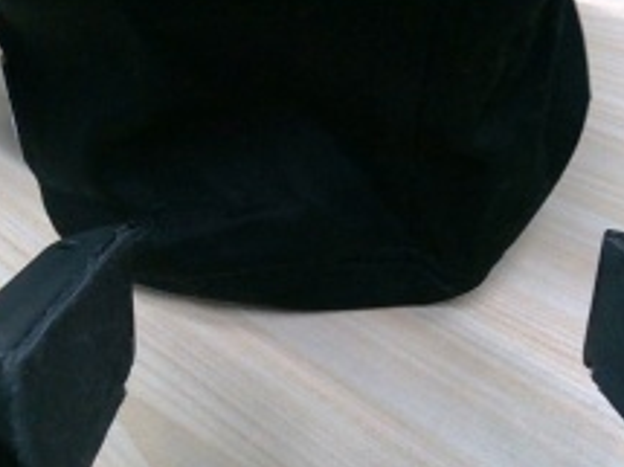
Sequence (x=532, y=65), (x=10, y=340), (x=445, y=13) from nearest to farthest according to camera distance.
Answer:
(x=10, y=340)
(x=445, y=13)
(x=532, y=65)

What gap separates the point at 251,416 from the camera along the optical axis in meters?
0.154

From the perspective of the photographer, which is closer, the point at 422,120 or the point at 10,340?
the point at 10,340

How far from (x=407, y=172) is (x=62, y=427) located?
0.110m

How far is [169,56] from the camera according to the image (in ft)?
0.486

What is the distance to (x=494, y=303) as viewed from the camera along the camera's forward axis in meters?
0.179

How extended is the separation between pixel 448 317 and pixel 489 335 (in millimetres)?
12

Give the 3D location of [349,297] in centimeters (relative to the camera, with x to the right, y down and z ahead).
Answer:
(1.0, 1.8, 17.6)

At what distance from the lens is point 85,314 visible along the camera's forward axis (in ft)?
0.256

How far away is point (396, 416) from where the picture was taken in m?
0.154

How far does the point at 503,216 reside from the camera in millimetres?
180

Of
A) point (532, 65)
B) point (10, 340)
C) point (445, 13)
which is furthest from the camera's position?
point (532, 65)

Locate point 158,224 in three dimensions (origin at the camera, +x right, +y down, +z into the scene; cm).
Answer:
(-4.2, -0.3, 17.2)

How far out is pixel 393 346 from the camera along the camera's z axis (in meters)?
0.168

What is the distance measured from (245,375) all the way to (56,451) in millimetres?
92

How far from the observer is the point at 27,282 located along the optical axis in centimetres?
7.7

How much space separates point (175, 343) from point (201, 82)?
0.069 metres

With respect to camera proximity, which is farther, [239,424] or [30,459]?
[239,424]

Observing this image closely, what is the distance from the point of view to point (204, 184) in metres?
0.167

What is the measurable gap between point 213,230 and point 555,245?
0.105m

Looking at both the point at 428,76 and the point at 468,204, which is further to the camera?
the point at 468,204

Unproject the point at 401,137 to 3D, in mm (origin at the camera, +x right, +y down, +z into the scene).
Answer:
(22, -24, 155)

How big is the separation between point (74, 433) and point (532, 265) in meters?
0.148
